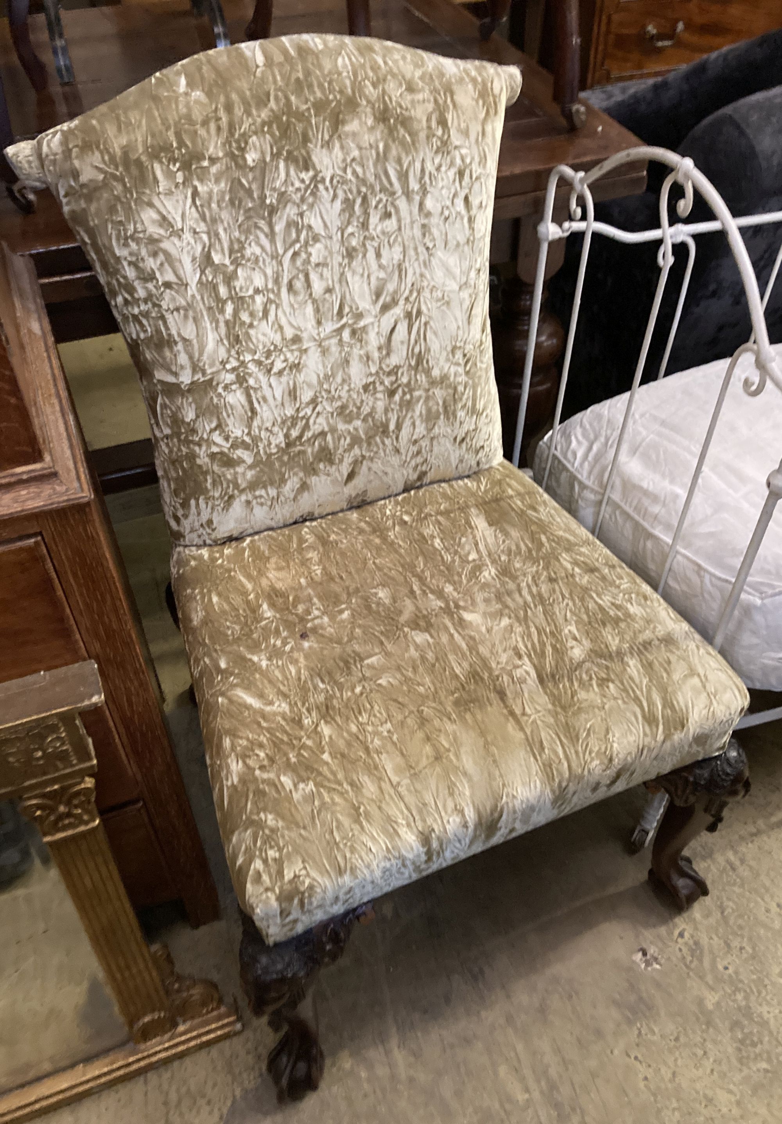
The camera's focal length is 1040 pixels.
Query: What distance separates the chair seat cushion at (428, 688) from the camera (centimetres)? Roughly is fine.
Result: Roughly 111 centimetres
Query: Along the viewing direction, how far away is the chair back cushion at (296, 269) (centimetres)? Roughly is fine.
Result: Roughly 114 centimetres
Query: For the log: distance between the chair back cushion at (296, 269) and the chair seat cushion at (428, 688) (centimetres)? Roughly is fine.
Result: Roughly 48 centimetres
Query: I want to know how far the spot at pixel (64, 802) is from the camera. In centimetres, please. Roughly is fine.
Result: Roughly 99 centimetres
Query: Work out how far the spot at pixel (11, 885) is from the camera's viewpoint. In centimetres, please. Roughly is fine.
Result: Roughly 131 centimetres
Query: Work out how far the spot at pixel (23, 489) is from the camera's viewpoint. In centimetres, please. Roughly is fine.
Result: Roughly 91 centimetres
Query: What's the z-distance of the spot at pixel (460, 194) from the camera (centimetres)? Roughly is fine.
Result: Roughly 117 centimetres
